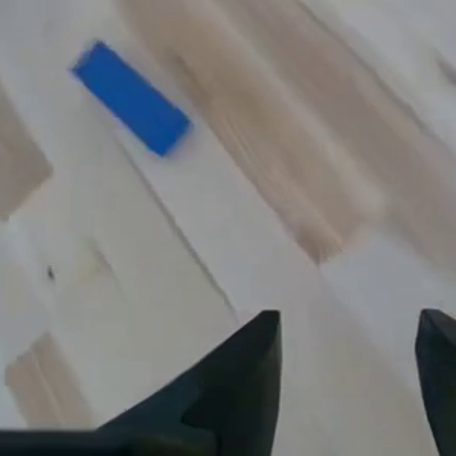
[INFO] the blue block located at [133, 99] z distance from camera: 294 millimetres
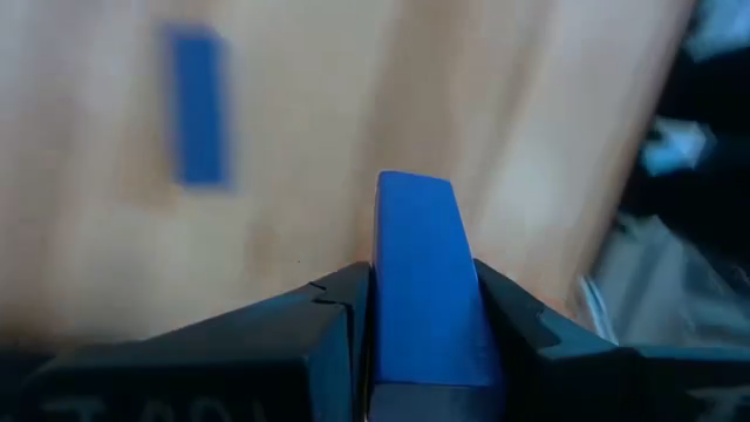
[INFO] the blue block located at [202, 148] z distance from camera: 198 millimetres
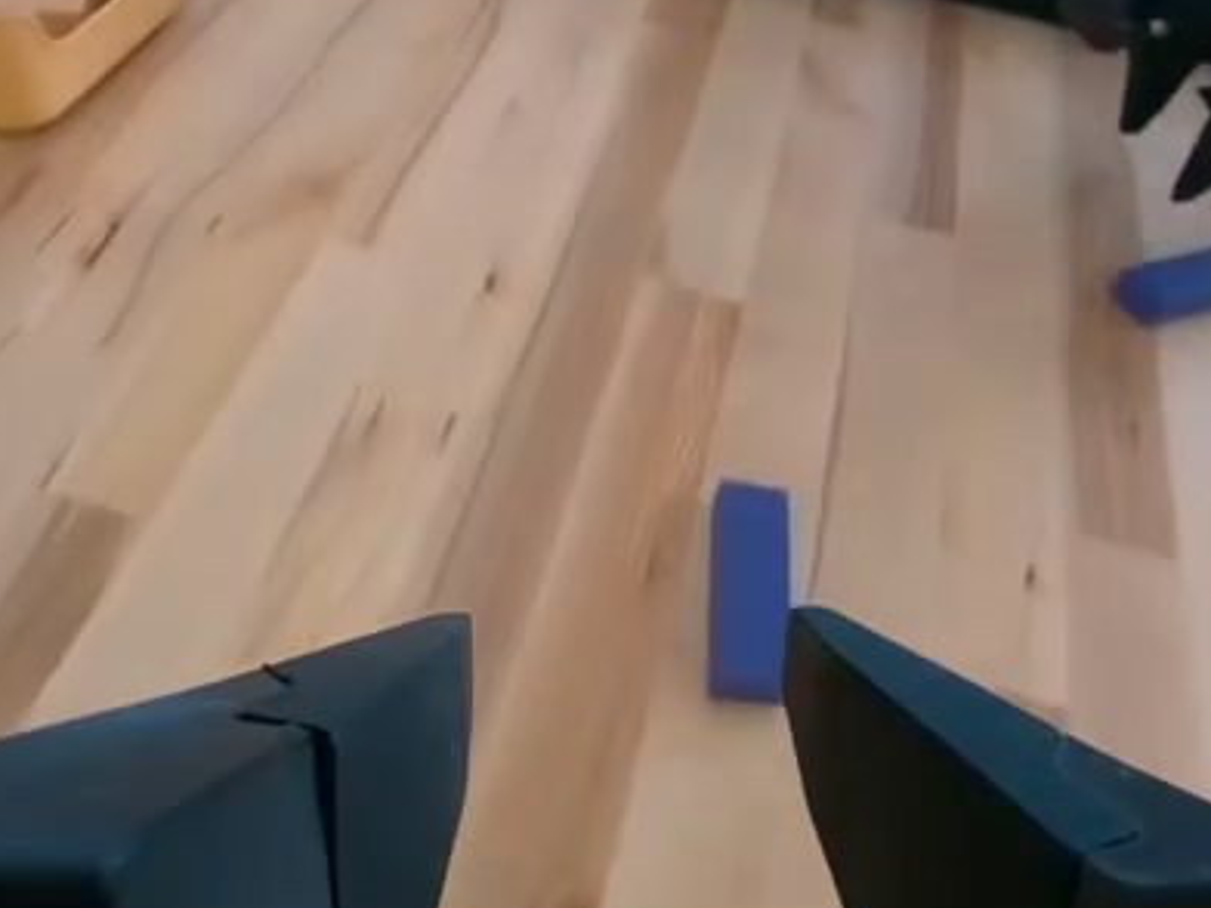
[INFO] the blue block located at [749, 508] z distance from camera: 346 millimetres
